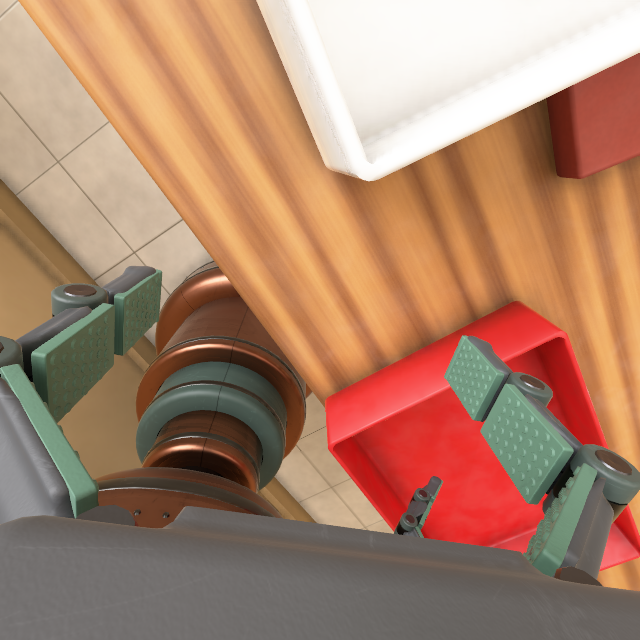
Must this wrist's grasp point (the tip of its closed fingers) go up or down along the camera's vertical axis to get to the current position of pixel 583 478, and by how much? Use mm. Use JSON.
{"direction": "down", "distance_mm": 38}

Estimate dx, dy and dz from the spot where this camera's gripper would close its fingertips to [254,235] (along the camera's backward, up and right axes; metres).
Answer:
(-0.235, 0.097, -0.070)

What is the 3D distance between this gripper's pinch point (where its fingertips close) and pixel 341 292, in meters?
0.27

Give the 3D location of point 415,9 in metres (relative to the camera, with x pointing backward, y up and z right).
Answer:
(-0.309, 0.262, 0.081)

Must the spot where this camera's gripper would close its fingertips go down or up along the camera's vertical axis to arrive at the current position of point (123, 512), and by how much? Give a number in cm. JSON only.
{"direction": "down", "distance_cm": 2.2}

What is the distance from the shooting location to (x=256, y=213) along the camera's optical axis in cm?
39.6

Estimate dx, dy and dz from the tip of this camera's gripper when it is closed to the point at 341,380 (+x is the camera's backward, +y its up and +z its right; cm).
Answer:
(-31.8, -7.7, 3.1)

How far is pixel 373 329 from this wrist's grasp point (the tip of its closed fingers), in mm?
296

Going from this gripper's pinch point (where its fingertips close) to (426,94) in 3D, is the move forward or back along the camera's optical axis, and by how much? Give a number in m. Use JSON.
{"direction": "forward", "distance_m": 0.164}

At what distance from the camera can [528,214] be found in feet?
1.33

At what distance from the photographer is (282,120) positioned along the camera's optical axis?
360mm

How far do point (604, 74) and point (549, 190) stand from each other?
0.11 metres

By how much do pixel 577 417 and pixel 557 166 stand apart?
0.996ft

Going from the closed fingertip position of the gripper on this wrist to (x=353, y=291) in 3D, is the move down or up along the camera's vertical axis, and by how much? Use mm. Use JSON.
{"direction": "up", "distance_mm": 37}

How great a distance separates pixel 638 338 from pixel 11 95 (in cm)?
143.9

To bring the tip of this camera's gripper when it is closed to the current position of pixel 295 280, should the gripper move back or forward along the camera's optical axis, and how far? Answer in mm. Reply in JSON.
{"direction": "forward", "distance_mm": 258}

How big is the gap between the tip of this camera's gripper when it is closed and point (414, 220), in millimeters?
281

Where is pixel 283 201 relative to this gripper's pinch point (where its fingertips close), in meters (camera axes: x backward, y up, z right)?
(-0.221, 0.130, -0.036)

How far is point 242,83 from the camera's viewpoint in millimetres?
346

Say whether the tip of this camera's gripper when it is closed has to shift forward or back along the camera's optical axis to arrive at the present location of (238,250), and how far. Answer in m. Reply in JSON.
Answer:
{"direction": "forward", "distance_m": 0.242}
